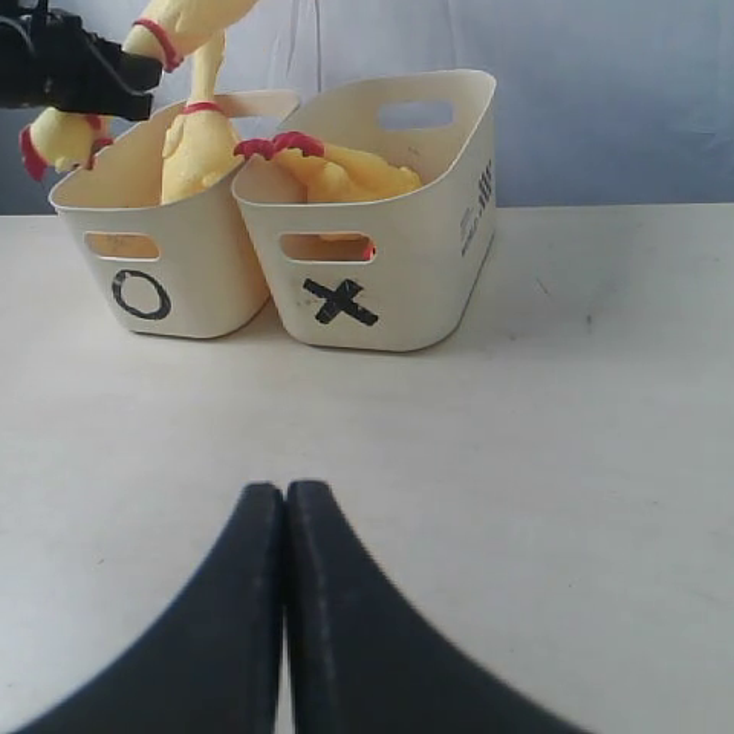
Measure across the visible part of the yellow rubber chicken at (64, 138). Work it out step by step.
Physical size ≈ 6.8 cm
Opposite edges: (22, 149), (108, 128)
Apparent size = √((108 - 22)² + (149 - 128)²) = 89 px
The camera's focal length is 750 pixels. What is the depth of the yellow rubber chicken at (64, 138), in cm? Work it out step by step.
Distance from the camera = focal length · physical size / apparent size = 750 · 6.8 / 89 = 57.3 cm
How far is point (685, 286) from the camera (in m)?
0.590
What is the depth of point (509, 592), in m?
0.417
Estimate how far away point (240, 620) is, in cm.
7.8
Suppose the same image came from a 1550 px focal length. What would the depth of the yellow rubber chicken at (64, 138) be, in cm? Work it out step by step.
Distance from the camera = focal length · physical size / apparent size = 1550 · 6.8 / 89 = 118.4 cm
